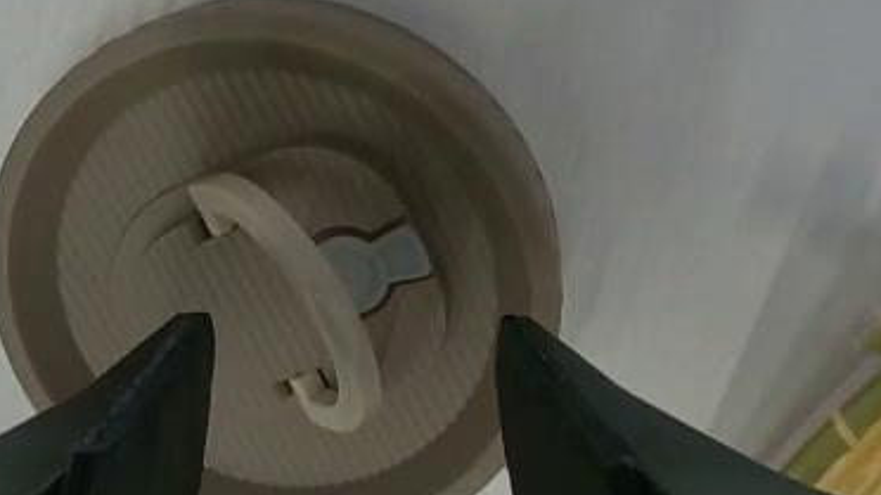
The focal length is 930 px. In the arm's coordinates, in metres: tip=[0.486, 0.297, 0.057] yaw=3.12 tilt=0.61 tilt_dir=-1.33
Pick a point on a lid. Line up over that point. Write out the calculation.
Lid: pixel (275, 164)
Going straight down, the gripper lands at: (356, 320)
Gap right in the picture ≈ -0.019 m
Gap up in the picture ≈ 0.021 m
Picture right, in the arm's axes = (cos(yaw), sin(yaw)) = (cos(3.12), sin(3.12)) = (-1.000, 0.022)
Picture up, in the arm's axes = (-sin(yaw), cos(yaw)) = (-0.022, -1.000)
Move = gap right × picture right + gap up × picture up = -0.019 × (-1.000, 0.022) + 0.021 × (-0.022, -1.000) = (0.019, -0.021) m
New position = tip + move = (0.486, 0.297) + (0.019, -0.021) = (0.505, 0.276) m
Distance to move = √(0.019² + (-0.021)²) = 0.028 m
Lined up before the move (within 0.02 m)? 0.028 ≥ 0.02, so no
